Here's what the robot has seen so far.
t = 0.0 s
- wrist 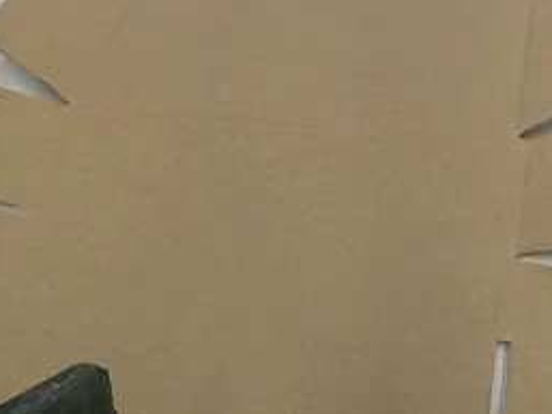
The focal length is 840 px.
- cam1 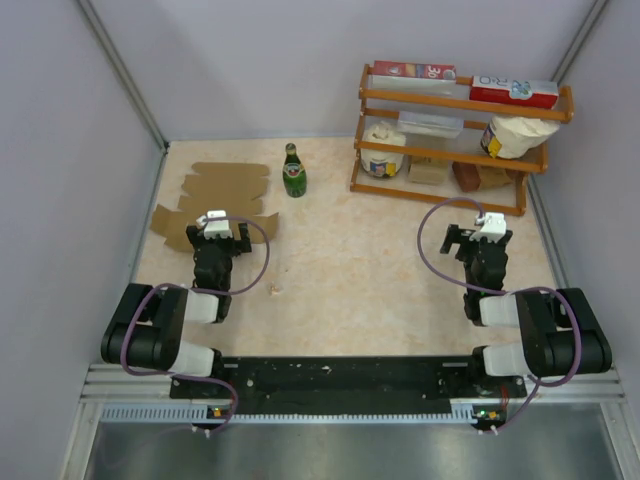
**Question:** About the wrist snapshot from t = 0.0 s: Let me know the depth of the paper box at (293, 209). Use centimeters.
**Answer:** 29.3 centimeters

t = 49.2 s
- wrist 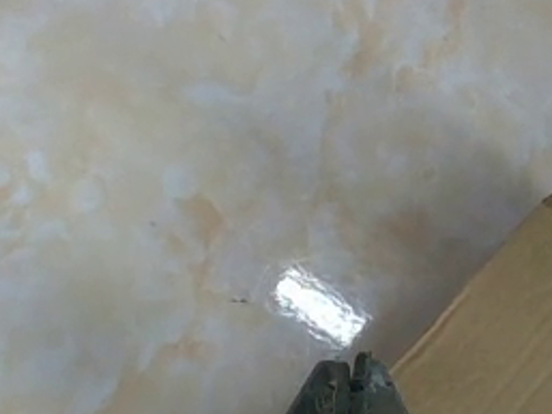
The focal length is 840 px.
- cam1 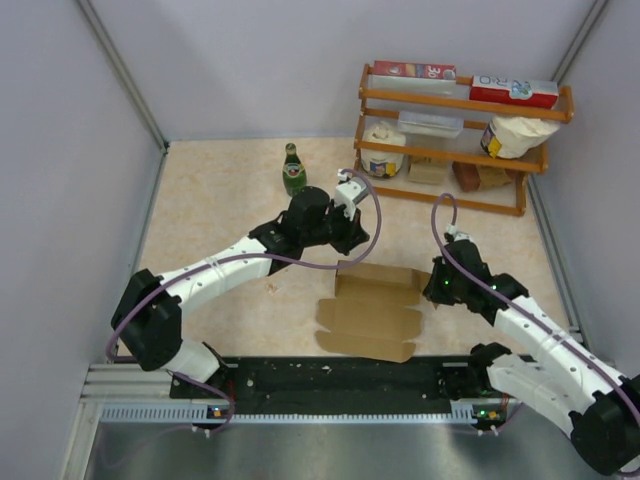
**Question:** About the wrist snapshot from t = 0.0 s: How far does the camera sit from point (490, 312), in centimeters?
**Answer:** 25.5 centimeters

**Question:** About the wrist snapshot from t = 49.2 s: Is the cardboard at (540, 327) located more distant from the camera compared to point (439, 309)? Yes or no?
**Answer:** no

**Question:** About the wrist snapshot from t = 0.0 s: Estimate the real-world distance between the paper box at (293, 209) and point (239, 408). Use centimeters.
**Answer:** 7.7 centimeters

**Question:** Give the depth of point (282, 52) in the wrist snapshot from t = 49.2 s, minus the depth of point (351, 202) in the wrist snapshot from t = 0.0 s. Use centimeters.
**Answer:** 7.7 centimeters

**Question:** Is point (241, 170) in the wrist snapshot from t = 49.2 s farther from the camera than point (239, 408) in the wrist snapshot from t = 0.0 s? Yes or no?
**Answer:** yes

